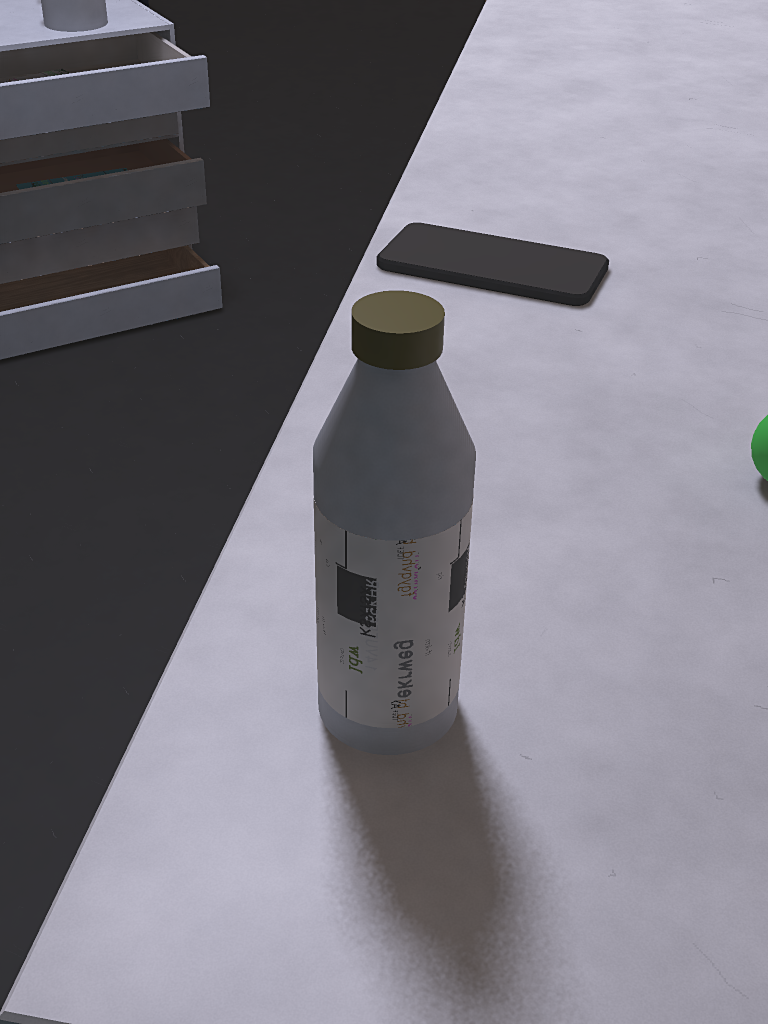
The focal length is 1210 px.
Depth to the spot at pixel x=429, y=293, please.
0.794 m
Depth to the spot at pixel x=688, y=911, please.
0.415 m
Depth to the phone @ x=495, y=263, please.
0.813 m
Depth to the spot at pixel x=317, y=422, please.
0.664 m
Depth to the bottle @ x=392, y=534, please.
0.406 m
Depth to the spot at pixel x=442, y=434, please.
0.399 m
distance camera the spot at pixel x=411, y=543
0.409 m
